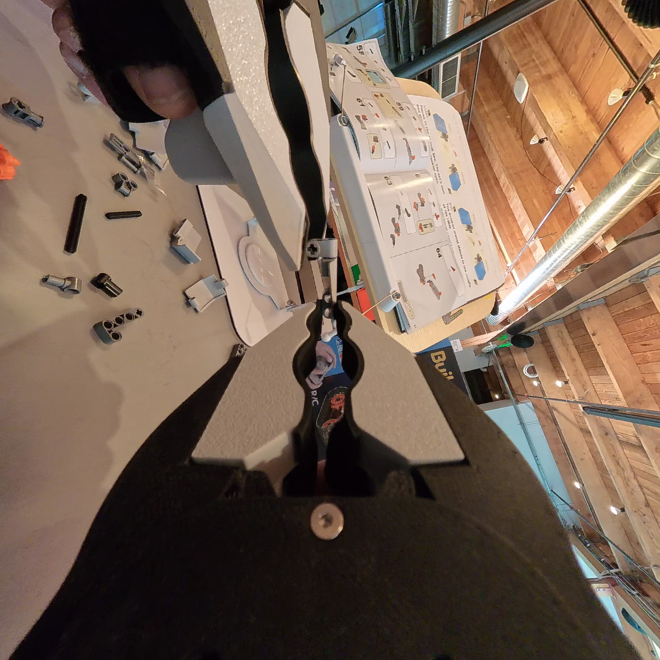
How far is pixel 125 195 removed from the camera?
0.726 ft

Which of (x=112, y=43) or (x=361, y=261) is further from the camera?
(x=361, y=261)

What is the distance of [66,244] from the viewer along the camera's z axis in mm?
170

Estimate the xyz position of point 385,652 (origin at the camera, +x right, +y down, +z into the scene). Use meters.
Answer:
(0.007, 0.043, 0.037)

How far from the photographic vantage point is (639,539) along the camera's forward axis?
3879mm

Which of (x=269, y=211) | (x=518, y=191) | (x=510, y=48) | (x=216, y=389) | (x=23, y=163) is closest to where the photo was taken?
(x=216, y=389)

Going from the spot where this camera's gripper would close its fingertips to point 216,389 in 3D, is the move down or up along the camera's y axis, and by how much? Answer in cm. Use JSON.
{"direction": "down", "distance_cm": 3.2}

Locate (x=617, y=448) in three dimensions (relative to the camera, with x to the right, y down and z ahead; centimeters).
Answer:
(427.1, 175.6, 411.7)

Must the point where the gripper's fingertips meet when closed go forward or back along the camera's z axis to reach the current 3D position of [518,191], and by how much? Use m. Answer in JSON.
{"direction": "forward", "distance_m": 4.124}

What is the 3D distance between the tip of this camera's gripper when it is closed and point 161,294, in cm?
16.0

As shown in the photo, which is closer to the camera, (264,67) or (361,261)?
(264,67)

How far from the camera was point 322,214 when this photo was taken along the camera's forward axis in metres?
0.132

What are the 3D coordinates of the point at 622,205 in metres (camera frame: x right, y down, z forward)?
(2.207, -0.943, 2.091)

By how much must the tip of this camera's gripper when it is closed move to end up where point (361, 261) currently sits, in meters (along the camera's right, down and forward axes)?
(0.036, -0.062, 0.161)

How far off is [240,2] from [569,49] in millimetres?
5035

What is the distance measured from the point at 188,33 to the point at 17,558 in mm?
207

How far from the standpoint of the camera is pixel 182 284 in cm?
25.6

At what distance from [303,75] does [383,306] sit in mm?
224

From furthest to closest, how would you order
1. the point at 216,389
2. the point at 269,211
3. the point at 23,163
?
the point at 23,163
the point at 269,211
the point at 216,389

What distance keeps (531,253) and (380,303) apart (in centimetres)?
572.3

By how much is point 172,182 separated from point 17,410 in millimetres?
242

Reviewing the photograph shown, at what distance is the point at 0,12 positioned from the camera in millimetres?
175

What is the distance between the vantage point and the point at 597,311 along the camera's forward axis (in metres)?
3.714

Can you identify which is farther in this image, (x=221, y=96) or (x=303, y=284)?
(x=303, y=284)

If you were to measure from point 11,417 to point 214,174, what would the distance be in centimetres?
14.6

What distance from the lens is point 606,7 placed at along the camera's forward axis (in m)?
2.543

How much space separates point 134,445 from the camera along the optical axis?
6.93 inches
